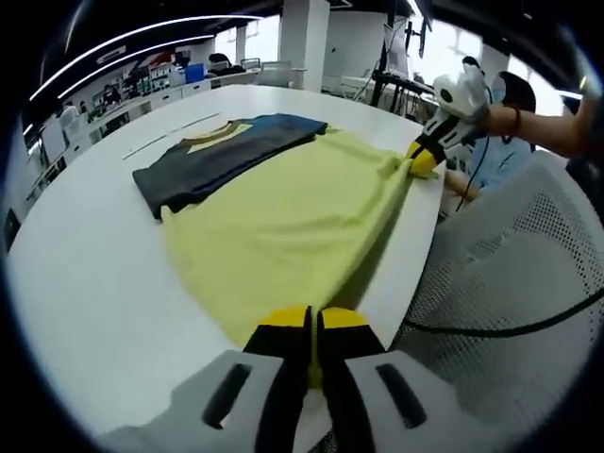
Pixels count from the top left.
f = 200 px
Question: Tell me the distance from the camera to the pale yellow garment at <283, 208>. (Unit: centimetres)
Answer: The pale yellow garment at <283, 208> sits about 19.6 centimeters away.

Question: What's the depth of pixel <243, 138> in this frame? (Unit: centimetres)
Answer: I'd say 30.8 centimeters.

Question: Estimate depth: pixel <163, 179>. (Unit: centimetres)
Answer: Roughly 22.1 centimeters from the viewpoint.

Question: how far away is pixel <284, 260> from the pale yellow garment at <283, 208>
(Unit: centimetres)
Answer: Estimated: 6.1 centimeters.

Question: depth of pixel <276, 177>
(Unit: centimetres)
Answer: It's 23.2 centimeters away.

